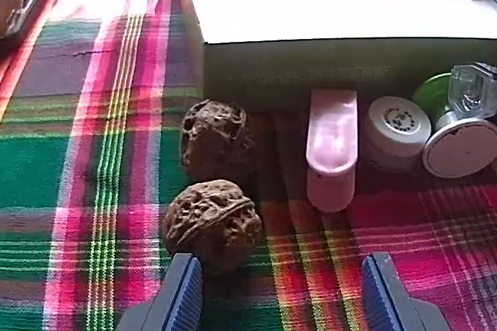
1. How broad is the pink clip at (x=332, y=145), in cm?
around 1.8 centimetres
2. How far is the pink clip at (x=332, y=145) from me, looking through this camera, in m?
around 0.155 metres
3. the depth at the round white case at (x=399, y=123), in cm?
around 17.2 centimetres
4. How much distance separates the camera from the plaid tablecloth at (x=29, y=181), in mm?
around 155 millimetres
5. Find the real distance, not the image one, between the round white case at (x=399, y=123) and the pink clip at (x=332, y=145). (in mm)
around 35 millimetres
